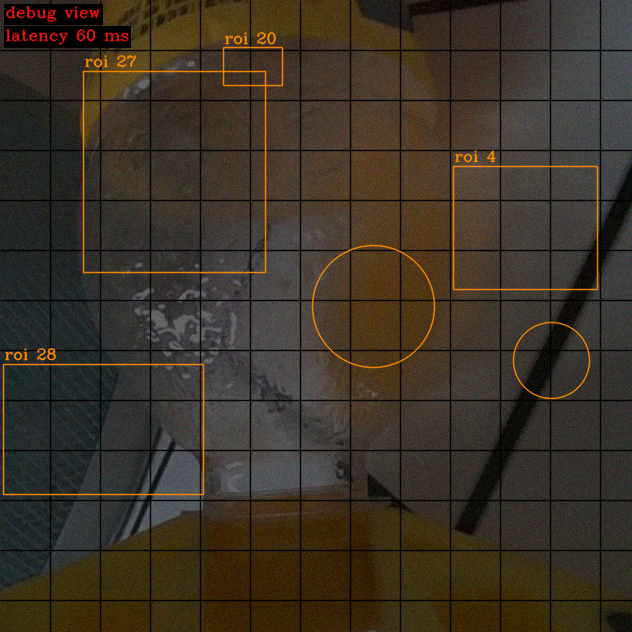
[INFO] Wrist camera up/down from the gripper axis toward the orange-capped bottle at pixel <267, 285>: up
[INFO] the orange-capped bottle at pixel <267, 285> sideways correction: left 0.3 cm
